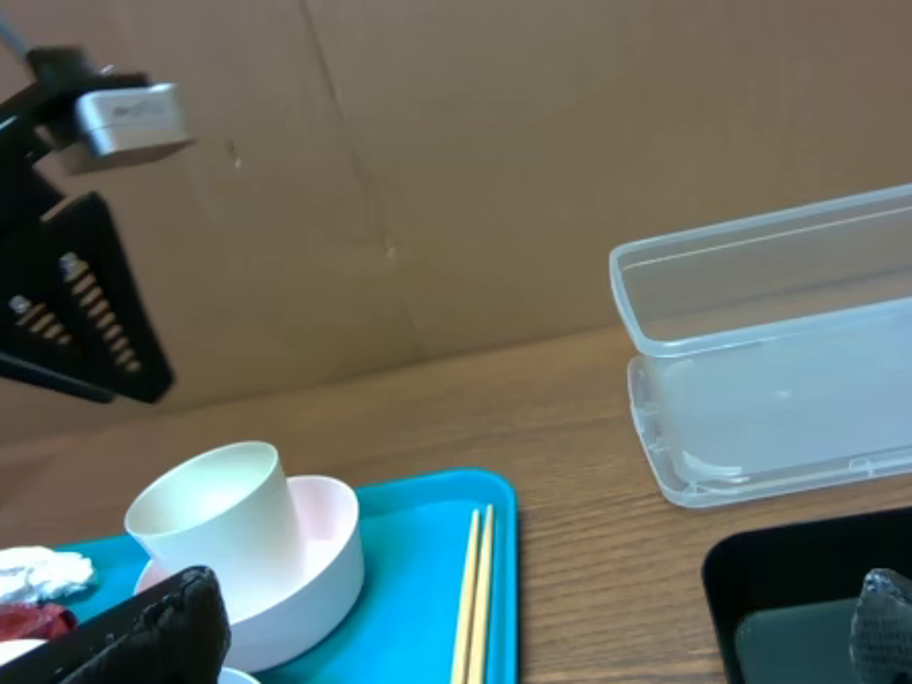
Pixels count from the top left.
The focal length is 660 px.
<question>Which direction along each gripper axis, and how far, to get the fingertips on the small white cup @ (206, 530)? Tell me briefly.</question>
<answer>You'd move 0.156m to the left, 0.128m down and 0.174m forward.</answer>
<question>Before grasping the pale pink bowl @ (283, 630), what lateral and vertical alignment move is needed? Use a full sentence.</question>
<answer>The sideways and vertical offset from the gripper's axis to the pale pink bowl @ (283, 630) is 0.123m to the left and 0.177m down.</answer>
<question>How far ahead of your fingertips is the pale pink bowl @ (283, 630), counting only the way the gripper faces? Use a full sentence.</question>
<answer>For the fingertips to be even with the pale pink bowl @ (283, 630), the arm must advance 0.161m.</answer>
